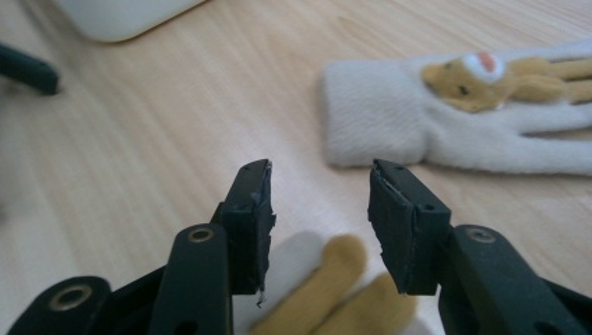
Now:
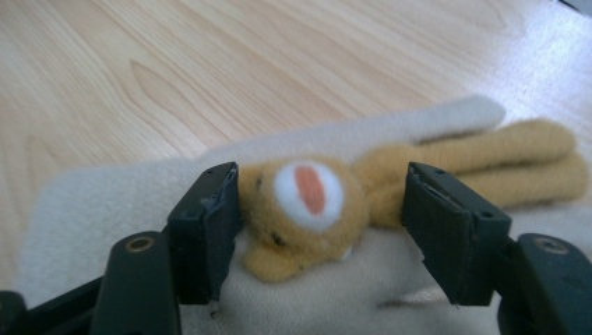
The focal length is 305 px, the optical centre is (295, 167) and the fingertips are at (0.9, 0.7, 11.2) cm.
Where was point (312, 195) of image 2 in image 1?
[488, 63]
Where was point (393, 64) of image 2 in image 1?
[518, 22]
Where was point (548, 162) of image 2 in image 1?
out of view
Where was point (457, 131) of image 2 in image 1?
[572, 57]
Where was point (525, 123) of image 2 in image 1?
out of view
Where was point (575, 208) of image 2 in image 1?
out of view
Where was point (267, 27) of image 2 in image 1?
out of view
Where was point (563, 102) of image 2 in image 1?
out of view
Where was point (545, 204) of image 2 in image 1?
out of view
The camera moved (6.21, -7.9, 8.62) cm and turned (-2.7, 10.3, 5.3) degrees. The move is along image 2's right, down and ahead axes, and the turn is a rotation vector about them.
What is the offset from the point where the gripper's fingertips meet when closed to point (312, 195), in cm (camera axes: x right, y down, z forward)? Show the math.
Match in image 1: (488, 63)
Lens distortion: small
With the camera's turn undone = (488, 63) rotated by (2.7, -10.3, -5.3) degrees = (411, 43)
Disparity in y = 43 - 195 = -152 px
Pixels from centre = 43 - 167 = -124 px
Depth = (focal length · move down - pixels from centre · move ahead) / disparity = (305 · (-7.9) - (-124) · 8.62) / (-152) = (-2409.5 - (-1068.88)) / (-152) = -1340.62 / (-152) = 8.8 cm
Right of the camera = (x - centre x) · depth / focal length = (312 - 295) · 8.8 / 305 = 0.5 cm
Down from the camera = (y - centre y) · depth / focal length = (195 - 167) · 8.8 / 305 = 0.8 cm
Offset = (right, down, depth) - fingertips = (0.5, 0.8, 8.8) - (0.9, 0.7, 11.2) = (-0.4, 0.1, -2.4) cm
Between the fingers? yes
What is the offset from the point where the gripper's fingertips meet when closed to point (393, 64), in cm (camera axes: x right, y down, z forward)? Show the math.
Match in image 1: (518, 22)
Lens distortion: small
With the camera's turn undone = (518, 22) rotated by (2.7, -10.3, -5.3) degrees = (434, 4)
Disparity in y = 4 - 64 = -60 px
Pixels from centre = 4 - 167 = -163 px
Depth = (focal length · move down - pixels from centre · move ahead) / disparity = (305 · (-7.9) - (-163) · 8.62) / (-60) = (-2409.5 - (-1405.06)) / (-60) = -1004.44 / (-60) = 16.7 cm
Right of the camera = (x - centre x) · depth / focal length = (393 - 295) · 16.7 / 305 = 5.4 cm
Down from the camera = (y - centre y) · depth / focal length = (64 - 167) · 16.7 / 305 = -5.6 cm
Offset = (right, down, depth) - fingertips = (5.4, -5.6, 16.7) - (0.9, 0.7, 11.2) = (4.5, -6.3, 5.5) cm
Between the fingers? no
